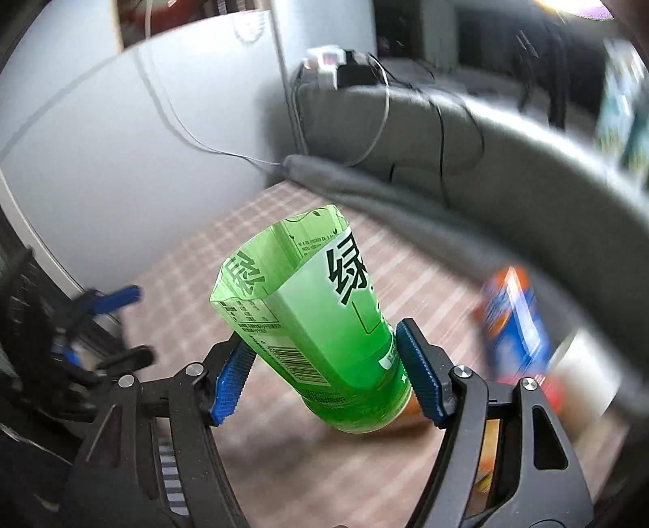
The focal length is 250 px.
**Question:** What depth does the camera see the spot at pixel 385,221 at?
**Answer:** Roughly 37.7 centimeters.

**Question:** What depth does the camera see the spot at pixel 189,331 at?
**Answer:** Roughly 29.2 centimeters.

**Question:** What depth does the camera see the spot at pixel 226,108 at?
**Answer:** Roughly 40.5 centimeters.

